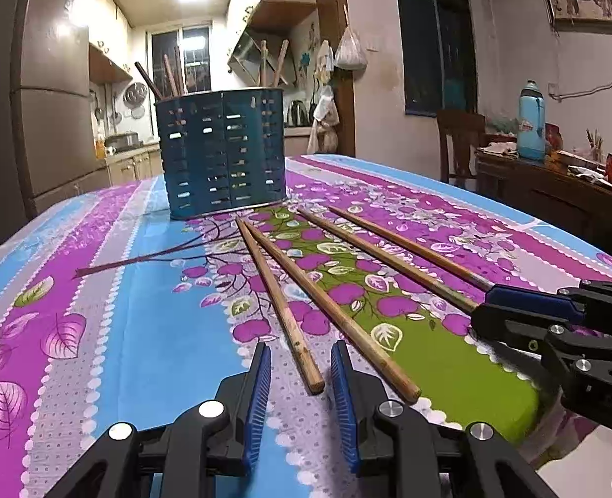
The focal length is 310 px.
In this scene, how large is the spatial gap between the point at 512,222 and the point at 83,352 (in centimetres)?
41.1

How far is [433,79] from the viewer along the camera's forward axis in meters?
1.695

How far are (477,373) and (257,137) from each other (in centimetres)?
30.2

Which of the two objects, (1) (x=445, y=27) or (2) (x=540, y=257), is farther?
(1) (x=445, y=27)

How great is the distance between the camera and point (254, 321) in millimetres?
157

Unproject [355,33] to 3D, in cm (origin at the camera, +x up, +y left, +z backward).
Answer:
(117.2, -27.4, -134.2)

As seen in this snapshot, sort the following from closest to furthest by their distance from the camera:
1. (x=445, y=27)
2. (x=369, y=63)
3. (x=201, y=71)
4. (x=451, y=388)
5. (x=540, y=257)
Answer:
(x=451, y=388)
(x=540, y=257)
(x=369, y=63)
(x=445, y=27)
(x=201, y=71)

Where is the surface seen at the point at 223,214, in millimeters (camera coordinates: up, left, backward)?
(40, 93, -335)

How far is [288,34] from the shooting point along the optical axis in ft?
6.712

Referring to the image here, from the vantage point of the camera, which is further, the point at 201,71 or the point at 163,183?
the point at 201,71

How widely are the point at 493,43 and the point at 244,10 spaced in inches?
73.49

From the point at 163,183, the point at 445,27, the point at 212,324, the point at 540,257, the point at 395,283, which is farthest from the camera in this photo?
the point at 445,27

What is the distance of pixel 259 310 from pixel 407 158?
1810 millimetres

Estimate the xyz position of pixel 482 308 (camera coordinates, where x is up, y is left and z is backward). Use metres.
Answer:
(-0.028, -0.088, -0.132)

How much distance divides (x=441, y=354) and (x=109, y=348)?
169 millimetres

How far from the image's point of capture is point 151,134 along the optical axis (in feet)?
9.850

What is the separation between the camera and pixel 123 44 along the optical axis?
2131 millimetres

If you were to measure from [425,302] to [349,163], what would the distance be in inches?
20.75

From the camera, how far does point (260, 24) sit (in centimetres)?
179.3

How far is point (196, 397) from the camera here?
108 millimetres

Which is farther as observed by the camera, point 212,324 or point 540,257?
point 540,257

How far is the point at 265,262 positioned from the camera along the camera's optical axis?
21.6cm

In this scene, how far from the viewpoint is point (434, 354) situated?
0.416 ft
